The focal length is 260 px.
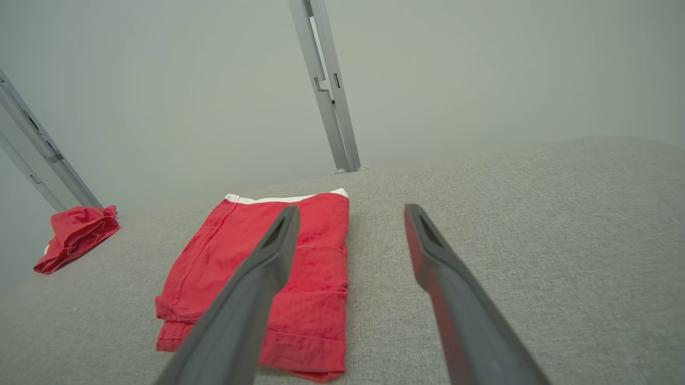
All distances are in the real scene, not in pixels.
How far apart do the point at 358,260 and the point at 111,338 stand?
0.266 m

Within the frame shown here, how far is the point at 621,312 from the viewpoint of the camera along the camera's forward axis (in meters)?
0.171

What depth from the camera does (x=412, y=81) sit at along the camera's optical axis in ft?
2.093

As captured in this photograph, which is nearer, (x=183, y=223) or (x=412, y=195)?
(x=412, y=195)

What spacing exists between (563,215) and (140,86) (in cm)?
100.0

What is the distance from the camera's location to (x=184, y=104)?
2.489ft

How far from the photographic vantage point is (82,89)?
2.546 feet

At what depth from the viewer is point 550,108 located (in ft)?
2.046

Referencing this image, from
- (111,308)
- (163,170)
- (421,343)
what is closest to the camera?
(421,343)

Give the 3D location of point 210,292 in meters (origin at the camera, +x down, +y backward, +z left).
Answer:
(0.083, -0.214, 0.108)

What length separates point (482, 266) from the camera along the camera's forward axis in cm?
22.8

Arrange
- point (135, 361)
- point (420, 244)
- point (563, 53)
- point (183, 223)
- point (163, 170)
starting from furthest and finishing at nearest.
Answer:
point (163, 170), point (563, 53), point (183, 223), point (135, 361), point (420, 244)

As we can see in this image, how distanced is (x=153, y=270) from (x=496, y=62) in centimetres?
76.3

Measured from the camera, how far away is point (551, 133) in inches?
25.64

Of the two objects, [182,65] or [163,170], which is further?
[163,170]

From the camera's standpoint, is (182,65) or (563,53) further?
(182,65)

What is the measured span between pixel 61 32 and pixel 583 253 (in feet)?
4.004

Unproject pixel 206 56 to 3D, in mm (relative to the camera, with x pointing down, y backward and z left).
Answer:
(-354, -683, 355)

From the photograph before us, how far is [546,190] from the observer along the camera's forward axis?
295 mm

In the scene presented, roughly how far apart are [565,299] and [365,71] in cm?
59.9

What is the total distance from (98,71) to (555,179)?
1.115m

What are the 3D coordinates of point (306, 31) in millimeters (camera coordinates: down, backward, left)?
(-383, -626, 84)

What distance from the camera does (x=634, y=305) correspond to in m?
0.172
